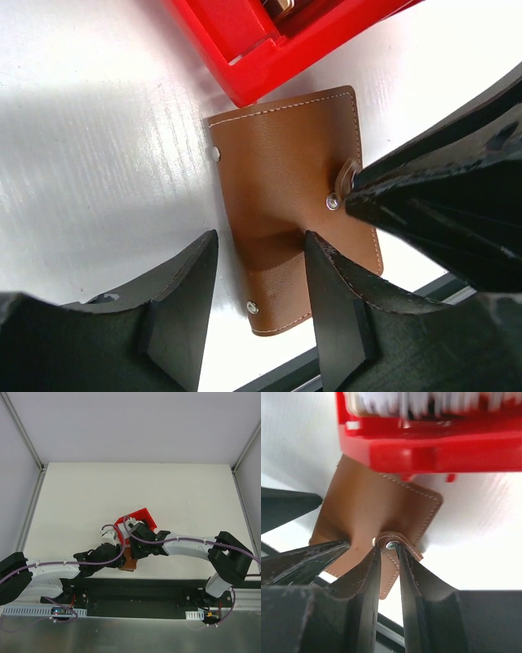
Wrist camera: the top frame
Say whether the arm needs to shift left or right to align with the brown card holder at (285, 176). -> Right.
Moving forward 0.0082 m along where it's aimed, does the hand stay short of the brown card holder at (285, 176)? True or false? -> True.
